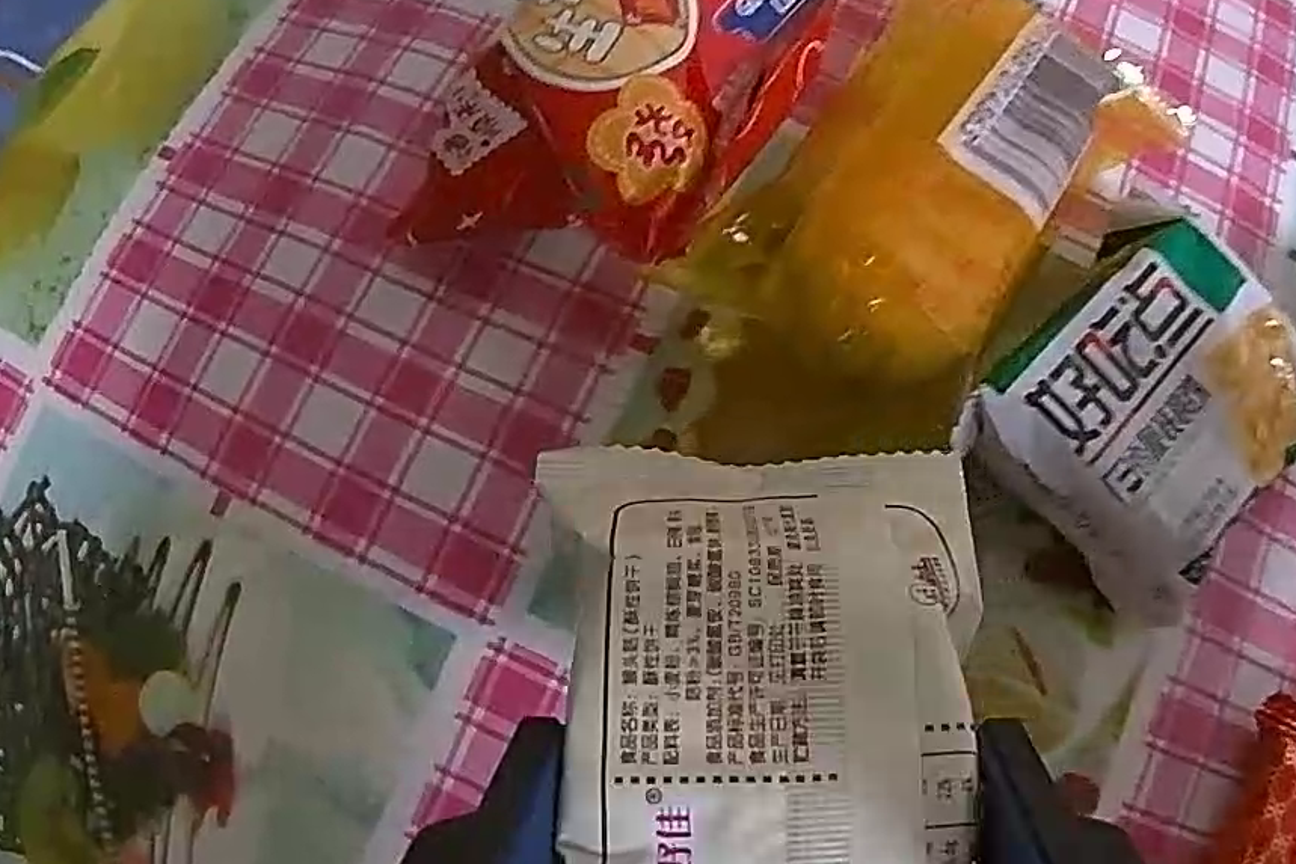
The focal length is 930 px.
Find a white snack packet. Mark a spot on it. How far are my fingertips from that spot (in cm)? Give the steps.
Where the fingertips would meet: pixel (761, 744), depth ≈ 13.1 cm
White snack packet: pixel (768, 721), depth ≈ 10.7 cm
Ahead = object depth - fingertip depth = 10.7 - 13.1 = -2.4 cm
Right of the fingertips ≈ 0.1 cm
Down from the fingertips ≈ -0.9 cm
Total distance = √(ahead² + right² + down²) = √((-2.4)² + 0.1² + (-0.9)²) = 2.6 cm
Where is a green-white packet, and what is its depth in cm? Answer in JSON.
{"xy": [1160, 404], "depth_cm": 15.5}
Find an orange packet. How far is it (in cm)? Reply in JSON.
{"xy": [904, 208], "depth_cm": 14.2}
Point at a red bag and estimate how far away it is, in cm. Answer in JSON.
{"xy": [614, 118], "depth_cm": 13.1}
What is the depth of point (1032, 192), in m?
0.14
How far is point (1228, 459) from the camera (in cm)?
15.4
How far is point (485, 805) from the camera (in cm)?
9.5
